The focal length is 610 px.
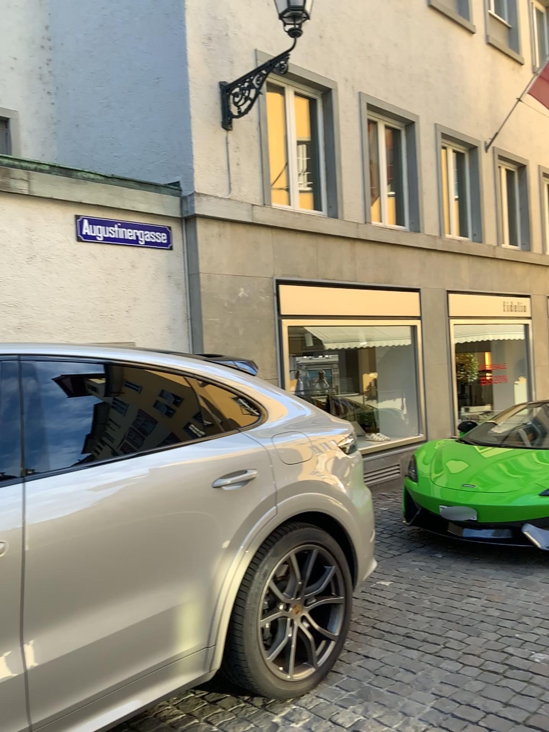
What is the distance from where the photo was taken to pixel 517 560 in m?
4.47

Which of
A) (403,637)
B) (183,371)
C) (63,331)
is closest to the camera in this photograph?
(183,371)

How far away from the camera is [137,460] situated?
2.26 m

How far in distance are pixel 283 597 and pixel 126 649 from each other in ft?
2.79

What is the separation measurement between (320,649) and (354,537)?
533 millimetres

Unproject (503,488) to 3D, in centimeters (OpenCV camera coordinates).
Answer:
(169, 97, 450)

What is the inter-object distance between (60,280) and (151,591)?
3.15m

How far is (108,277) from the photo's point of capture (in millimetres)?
4992

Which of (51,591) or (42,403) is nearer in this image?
(51,591)

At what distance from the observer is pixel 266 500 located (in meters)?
2.59

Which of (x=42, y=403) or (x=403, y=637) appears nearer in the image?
(x=42, y=403)

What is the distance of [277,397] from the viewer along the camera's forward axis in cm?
304

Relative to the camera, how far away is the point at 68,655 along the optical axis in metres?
1.95

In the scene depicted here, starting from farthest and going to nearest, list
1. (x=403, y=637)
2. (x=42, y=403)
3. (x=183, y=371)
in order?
(x=403, y=637) > (x=183, y=371) > (x=42, y=403)

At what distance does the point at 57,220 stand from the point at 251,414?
2.79 metres

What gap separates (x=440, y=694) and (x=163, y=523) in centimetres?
145

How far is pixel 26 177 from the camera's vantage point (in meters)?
4.56

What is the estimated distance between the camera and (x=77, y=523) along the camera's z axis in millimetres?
2014

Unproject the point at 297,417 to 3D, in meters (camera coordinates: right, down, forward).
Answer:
(0.12, 0.29, 3.00)

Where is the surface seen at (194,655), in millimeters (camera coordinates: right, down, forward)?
(-302, 1136, 2336)

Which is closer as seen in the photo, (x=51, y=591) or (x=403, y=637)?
(x=51, y=591)

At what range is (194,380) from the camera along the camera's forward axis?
9.07ft

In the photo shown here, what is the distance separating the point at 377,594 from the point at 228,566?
1.75 metres
